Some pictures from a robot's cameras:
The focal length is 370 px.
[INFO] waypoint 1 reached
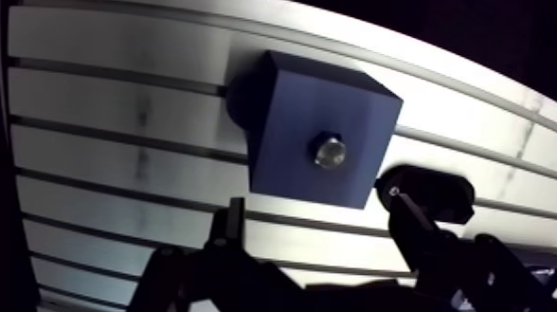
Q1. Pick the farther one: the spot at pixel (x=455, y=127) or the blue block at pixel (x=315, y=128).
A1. spot at pixel (x=455, y=127)

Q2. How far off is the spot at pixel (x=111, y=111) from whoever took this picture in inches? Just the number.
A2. 10.0

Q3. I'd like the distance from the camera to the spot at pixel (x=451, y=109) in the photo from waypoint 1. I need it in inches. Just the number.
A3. 11.0

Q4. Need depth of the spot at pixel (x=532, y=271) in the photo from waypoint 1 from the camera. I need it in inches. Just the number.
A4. 14.3

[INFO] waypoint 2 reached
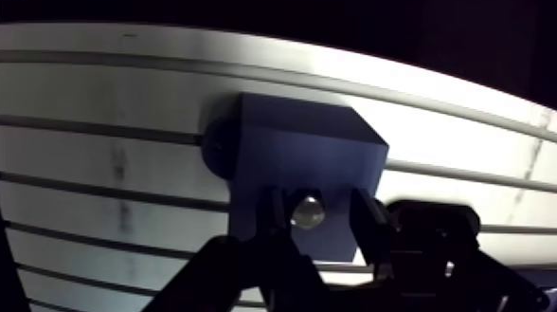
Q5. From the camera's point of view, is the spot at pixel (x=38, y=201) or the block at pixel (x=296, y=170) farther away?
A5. spot at pixel (x=38, y=201)

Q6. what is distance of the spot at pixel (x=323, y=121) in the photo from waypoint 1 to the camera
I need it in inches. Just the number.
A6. 7.9

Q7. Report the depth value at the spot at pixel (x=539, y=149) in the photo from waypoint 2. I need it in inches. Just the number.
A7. 10.6

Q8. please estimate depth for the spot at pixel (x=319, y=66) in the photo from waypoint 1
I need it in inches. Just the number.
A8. 9.2

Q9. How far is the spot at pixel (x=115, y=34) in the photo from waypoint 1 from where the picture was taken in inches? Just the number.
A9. 9.1

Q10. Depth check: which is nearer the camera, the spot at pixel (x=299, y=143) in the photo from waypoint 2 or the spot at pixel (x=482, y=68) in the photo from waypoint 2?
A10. spot at pixel (x=299, y=143) in the photo from waypoint 2

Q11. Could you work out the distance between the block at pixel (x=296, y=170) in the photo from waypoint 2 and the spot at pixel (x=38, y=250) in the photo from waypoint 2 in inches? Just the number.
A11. 10.0

